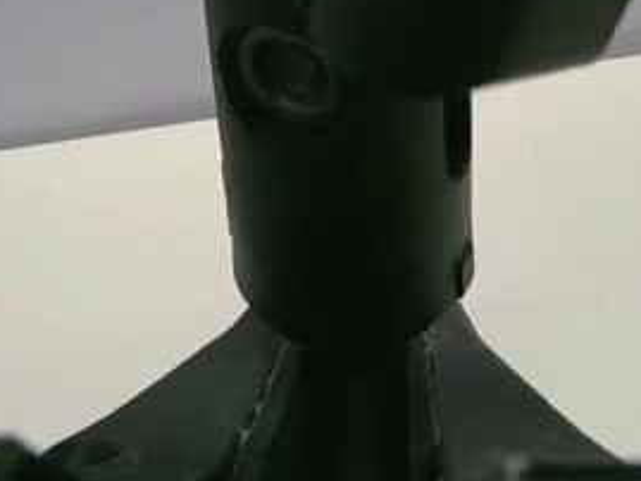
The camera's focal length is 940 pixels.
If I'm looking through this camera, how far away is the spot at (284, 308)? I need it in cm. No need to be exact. I'd say 10cm.
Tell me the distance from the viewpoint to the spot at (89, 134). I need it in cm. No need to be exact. Roughly 44cm.
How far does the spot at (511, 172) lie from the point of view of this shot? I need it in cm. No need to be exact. It's roughly 41cm from the lens.
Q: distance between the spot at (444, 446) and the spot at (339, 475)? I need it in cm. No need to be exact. Somewhere around 3cm.
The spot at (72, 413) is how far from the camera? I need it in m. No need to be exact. Roughly 0.33m.
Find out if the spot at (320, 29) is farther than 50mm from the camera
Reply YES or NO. YES
